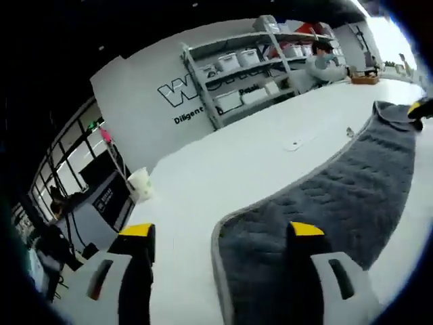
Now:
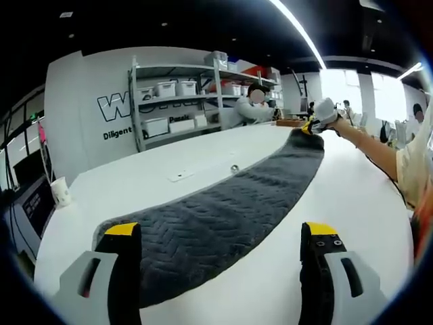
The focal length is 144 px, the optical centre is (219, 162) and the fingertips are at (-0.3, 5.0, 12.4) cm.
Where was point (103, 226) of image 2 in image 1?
[226, 223]
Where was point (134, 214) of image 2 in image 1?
[269, 198]
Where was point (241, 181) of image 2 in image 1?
[368, 145]
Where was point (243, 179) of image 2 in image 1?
[367, 142]
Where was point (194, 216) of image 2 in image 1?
[345, 190]
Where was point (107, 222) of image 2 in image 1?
[231, 216]
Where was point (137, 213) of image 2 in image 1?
[273, 197]
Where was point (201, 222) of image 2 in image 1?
[356, 197]
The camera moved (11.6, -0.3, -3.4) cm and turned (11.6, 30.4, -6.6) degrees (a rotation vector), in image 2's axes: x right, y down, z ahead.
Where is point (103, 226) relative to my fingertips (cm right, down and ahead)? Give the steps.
Same point in image 1: (226, 223)
Lens distortion: too large to triangulate
Depth by eye ≈ 17.0 cm
Right of the camera ≈ -20.2 cm
Down from the camera ≈ 11.3 cm
From the fingertips = (right, down, depth) - fingertips = (-20.2, 11.3, 17.0) - (-0.3, 5.0, 12.4) = (-19.9, 6.3, 4.6) cm
Is that point where the fingertips would close? no
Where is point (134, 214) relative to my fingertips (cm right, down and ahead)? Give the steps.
Same point in image 1: (269, 198)
Lens distortion: too large to triangulate
Depth by eye ≈ 22.1 cm
Right of the camera ≈ -15.8 cm
Down from the camera ≈ 9.7 cm
From the fingertips = (right, down, depth) - fingertips = (-15.8, 9.7, 22.1) - (-0.3, 5.0, 12.4) = (-15.5, 4.7, 9.7) cm
Is that point where the fingertips would close? no
